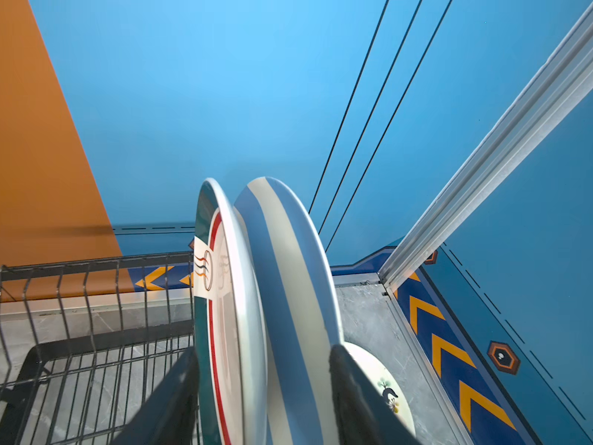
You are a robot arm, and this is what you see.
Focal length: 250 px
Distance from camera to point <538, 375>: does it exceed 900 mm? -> No
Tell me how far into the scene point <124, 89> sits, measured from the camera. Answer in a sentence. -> It's about 237 mm away.
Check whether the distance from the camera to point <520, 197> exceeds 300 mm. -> Yes
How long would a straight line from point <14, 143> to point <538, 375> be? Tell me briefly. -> Close to 745 mm.
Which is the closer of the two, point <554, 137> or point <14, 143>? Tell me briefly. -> point <14, 143>
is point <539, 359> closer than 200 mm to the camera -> No
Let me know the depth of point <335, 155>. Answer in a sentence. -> Its depth is about 381 mm.
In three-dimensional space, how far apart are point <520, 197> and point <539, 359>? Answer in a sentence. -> It's about 222 mm.
